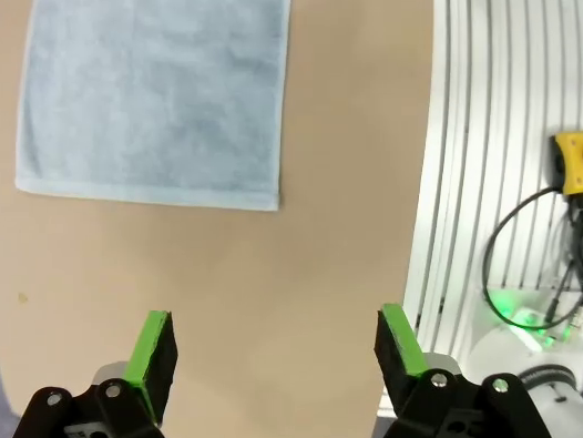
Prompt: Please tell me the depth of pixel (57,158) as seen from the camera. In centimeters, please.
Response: 42.8 centimeters

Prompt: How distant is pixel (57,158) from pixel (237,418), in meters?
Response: 0.392 meters

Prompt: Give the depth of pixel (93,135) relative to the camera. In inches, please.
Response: 16.3 inches

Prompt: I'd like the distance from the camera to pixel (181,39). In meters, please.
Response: 0.380 meters

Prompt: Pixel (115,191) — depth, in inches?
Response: 16.7 inches

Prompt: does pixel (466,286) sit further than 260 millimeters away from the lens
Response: yes

